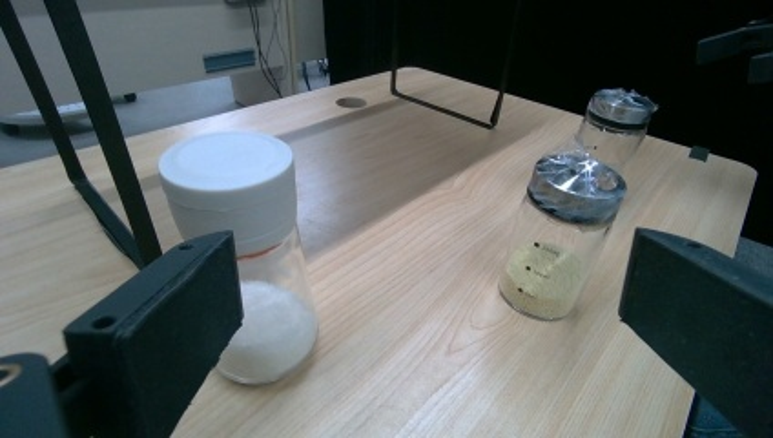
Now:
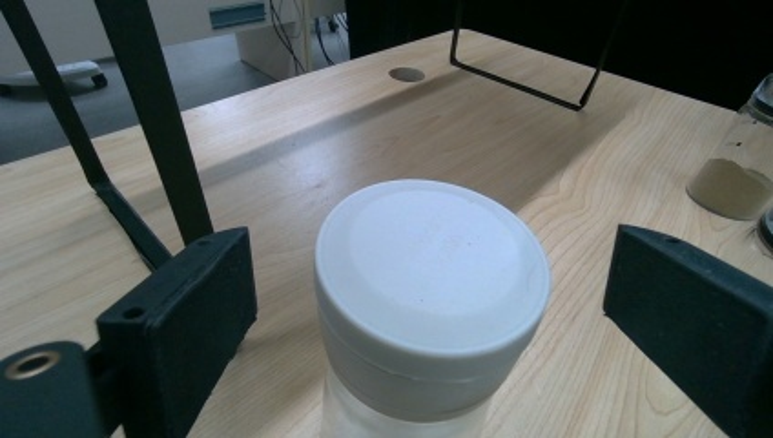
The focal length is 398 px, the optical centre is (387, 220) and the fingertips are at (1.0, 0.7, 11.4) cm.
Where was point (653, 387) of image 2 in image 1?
[478, 313]
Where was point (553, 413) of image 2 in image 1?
[393, 328]
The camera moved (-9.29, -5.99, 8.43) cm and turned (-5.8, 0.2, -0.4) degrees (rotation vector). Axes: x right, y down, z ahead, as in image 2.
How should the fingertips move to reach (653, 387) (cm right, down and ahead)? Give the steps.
Match in image 1: (478, 313)
Lens distortion: small
Without the rotation = (478, 313) rotated by (5.8, -0.2, 0.4) degrees = (474, 272)
Shift in x = 474 - 653 = -179 px
Pixels from centre = 474 - 387 = 87 px
Depth = (focal length * move right - pixels from centre * move ahead) / shift = (398 * (-9.29) - 87 * 8.43) / (-179) = (-3697.42 - 733.41) / (-179) = -4430.83 / (-179) = 24.8 cm
Right of the camera: about 16.8 cm
Down from the camera: about 10.5 cm
Offset = (right, down, depth) - fingertips = (16.8, 10.5, 24.8) - (1.0, 0.7, 11.4) = (15.8, 9.8, 13.4) cm
Between the fingers? no
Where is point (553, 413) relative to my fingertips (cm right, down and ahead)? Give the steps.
Match in image 1: (393, 328)
Lens distortion: small
Without the rotation = (393, 328) rotated by (5.8, -0.2, 0.4) degrees = (391, 286)
Shift in x = 391 - 553 = -162 px
Pixels from centre = 391 - 387 = 4 px
Depth = (focal length * move right - pixels from centre * move ahead) / shift = (398 * (-9.29) - 4 * 8.43) / (-162) = (-3697.42 - 33.72) / (-162) = -3731.14 / (-162) = 23.0 cm
Right of the camera: about 9.7 cm
Down from the camera: about 11.3 cm
Offset = (right, down, depth) - fingertips = (9.7, 11.3, 23.0) - (1.0, 0.7, 11.4) = (8.7, 10.6, 11.6) cm
Between the fingers? no
